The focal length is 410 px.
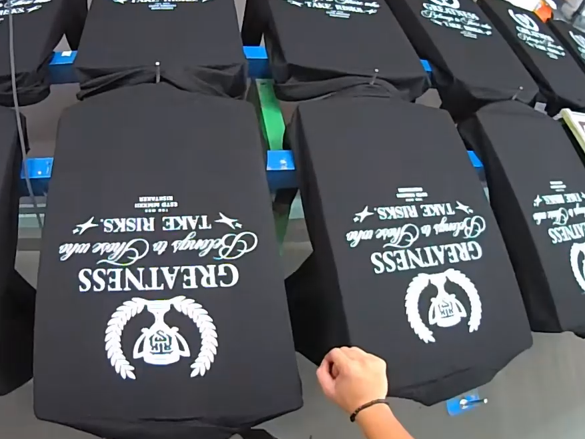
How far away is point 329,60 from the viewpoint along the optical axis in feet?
3.19

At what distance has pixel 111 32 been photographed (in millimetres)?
880

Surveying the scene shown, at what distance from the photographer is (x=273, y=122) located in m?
1.00

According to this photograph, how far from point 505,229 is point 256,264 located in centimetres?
64.4

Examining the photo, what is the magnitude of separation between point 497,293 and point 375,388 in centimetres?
35.3

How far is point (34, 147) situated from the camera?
1691mm

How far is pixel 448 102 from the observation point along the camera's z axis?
1160 millimetres

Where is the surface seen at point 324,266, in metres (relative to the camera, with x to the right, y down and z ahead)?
(0.058, 0.085, 0.746)

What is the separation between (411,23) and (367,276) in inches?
36.25

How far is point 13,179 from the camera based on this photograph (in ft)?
2.23

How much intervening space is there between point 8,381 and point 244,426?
414mm

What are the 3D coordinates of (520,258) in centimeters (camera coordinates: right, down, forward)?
(54.8, 10.2, 87.3)

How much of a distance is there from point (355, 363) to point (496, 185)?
63.7 centimetres

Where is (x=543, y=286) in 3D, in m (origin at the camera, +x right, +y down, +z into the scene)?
(0.590, 0.164, 0.821)

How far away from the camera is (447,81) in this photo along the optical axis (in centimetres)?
111.8

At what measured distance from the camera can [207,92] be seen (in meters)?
0.85

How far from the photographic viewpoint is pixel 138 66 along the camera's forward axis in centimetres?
84.2

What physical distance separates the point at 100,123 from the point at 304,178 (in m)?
0.43
